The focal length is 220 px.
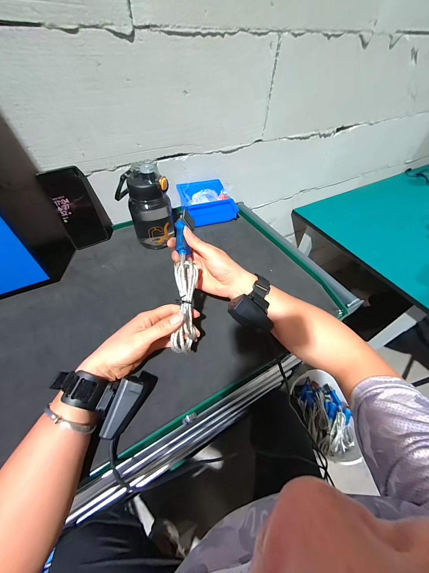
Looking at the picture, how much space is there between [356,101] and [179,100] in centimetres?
60.3

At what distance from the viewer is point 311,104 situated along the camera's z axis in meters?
0.62

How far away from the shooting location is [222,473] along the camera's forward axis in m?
0.99

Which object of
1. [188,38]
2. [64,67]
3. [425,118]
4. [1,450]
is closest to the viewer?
[1,450]

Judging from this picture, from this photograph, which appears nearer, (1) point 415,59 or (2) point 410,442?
(2) point 410,442

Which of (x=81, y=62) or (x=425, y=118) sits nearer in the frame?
(x=81, y=62)

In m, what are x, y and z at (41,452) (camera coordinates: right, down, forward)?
(-0.182, 0.173, 0.234)

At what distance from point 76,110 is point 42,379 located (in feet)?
1.48

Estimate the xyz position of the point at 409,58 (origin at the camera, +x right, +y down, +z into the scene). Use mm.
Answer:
(601, -702, 690)

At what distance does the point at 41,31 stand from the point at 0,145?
0.18 m

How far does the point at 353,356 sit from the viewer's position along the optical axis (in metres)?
0.33

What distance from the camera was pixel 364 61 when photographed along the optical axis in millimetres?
615

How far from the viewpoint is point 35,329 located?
0.39 metres

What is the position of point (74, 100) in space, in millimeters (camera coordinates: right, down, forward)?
(-240, -319, 383)

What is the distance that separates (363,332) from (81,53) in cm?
174.7

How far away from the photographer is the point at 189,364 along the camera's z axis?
1.165 ft

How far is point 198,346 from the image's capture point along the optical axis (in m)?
0.37

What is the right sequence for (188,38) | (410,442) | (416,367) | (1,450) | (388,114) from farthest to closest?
(416,367) → (388,114) → (188,38) → (1,450) → (410,442)

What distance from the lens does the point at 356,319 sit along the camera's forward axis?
1.48 meters

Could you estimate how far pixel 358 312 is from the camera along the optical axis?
1.46m

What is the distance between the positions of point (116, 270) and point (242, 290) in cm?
27.7

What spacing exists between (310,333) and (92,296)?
39.3cm

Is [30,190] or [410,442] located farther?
[30,190]
